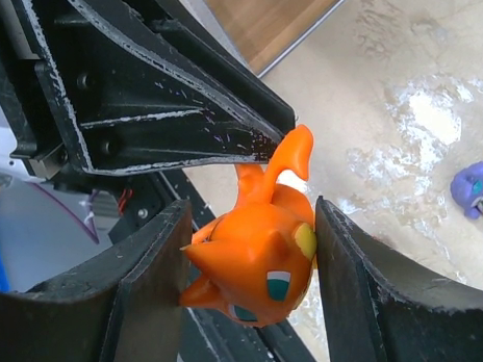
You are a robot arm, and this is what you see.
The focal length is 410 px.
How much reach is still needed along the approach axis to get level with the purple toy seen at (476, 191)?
Approx. 11.3cm.
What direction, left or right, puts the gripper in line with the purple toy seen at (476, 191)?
Right for the purple toy seen at (476, 191).
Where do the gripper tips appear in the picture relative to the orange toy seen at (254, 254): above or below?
The gripper tips appear above the orange toy seen at (254, 254) in the picture.
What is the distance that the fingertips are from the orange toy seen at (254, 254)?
Roughly 3.1cm.
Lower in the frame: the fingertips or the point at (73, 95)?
In the frame, the fingertips appear lower than the point at (73, 95).
